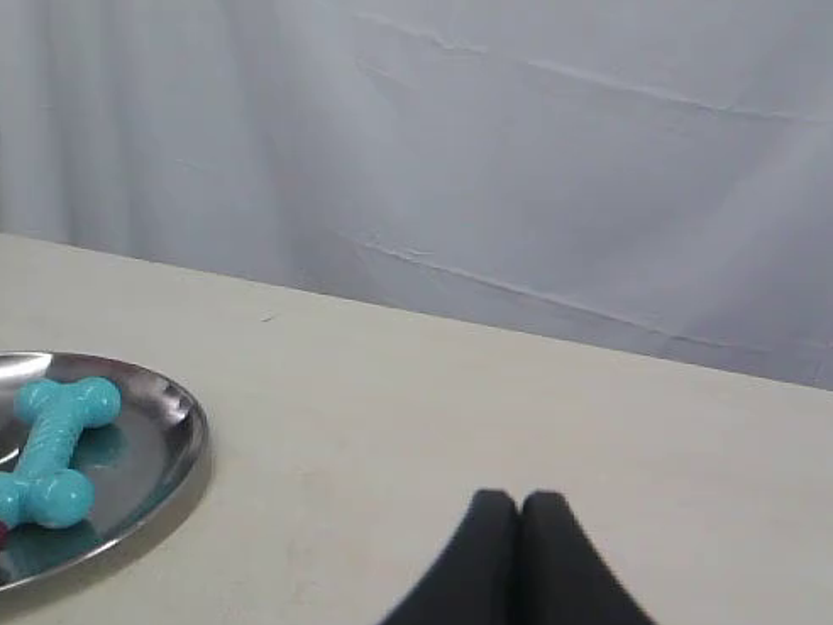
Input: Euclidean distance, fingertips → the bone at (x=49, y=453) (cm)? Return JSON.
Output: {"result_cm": 42.7}
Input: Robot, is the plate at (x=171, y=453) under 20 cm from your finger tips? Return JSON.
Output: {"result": false}
